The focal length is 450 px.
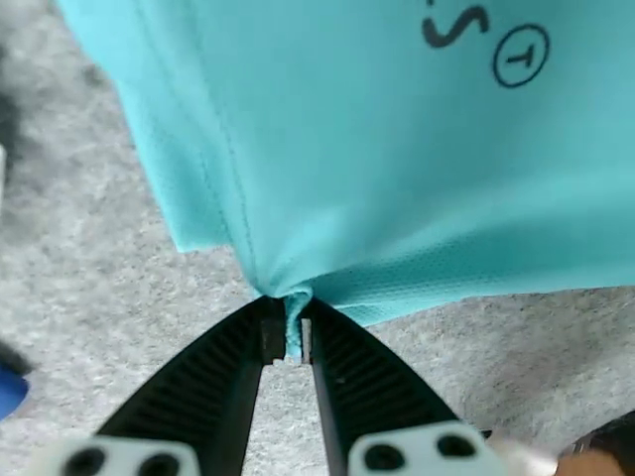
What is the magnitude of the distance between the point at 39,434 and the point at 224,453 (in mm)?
137

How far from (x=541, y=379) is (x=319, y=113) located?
187 millimetres

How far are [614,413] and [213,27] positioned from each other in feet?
0.984

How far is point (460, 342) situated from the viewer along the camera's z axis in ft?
0.606

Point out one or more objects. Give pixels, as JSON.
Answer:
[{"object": "teal shirt", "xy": [376, 169]}]

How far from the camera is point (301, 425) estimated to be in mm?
206

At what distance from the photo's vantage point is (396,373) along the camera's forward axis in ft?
0.310

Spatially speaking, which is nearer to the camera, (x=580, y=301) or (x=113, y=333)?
(x=113, y=333)

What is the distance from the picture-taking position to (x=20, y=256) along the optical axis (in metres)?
0.121

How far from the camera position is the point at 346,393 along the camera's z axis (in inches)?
3.54

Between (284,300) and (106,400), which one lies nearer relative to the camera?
(284,300)

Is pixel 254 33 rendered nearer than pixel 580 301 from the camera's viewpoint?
Yes

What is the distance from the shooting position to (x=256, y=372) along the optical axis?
0.109m

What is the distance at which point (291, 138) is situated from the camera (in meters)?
0.101

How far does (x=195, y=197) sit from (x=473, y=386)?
0.164 m

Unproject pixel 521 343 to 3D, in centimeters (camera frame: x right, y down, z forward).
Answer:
(9.1, 4.7, 19.3)

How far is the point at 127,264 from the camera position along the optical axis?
128mm

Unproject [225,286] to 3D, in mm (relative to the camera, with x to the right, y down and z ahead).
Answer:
(-25, 17, 141)
